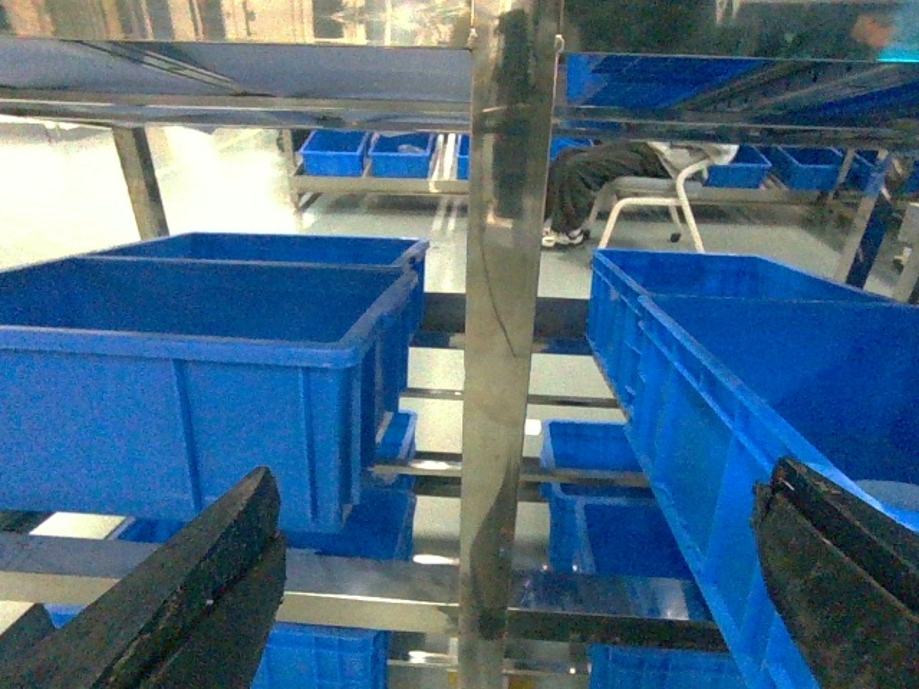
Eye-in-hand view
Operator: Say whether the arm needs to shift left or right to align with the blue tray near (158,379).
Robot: My answer: left.
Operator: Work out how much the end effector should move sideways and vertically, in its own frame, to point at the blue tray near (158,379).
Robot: Move the gripper 24.8 cm left and 17.1 cm down.
